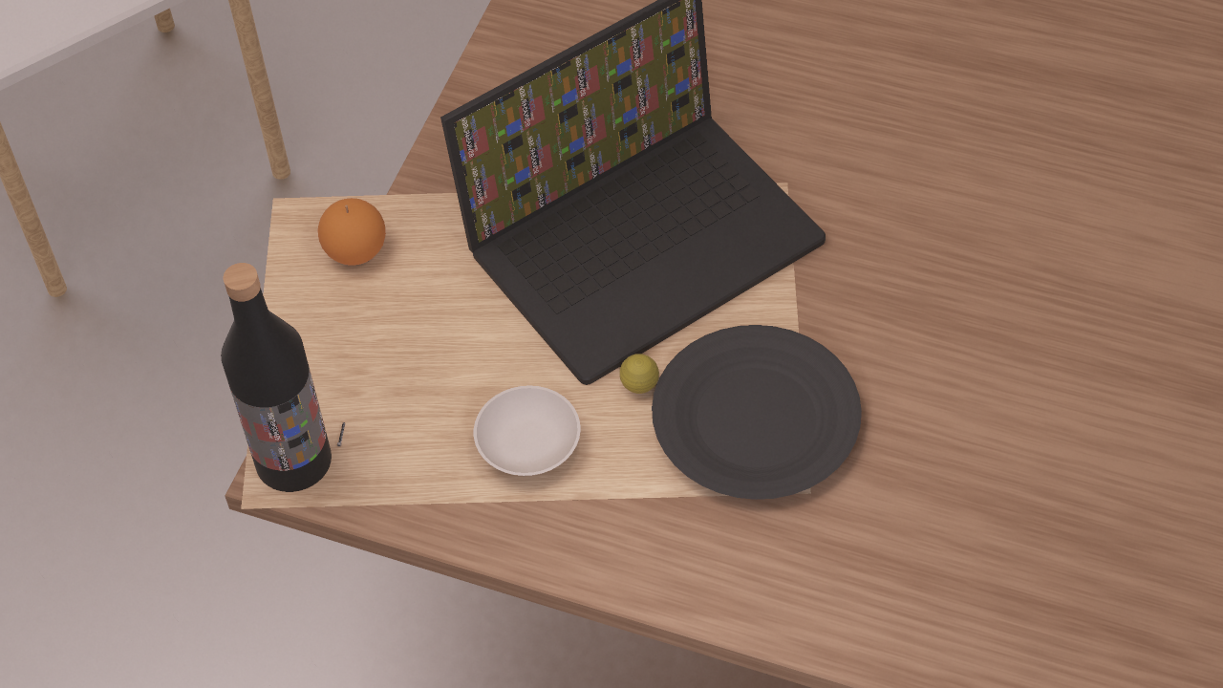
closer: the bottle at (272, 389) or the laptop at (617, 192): The bottle
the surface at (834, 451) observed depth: 7 ft
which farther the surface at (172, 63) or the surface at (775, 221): The surface at (172, 63)
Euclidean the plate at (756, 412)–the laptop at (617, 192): 1 ft
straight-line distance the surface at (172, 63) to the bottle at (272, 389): 5 ft
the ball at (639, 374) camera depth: 7 ft
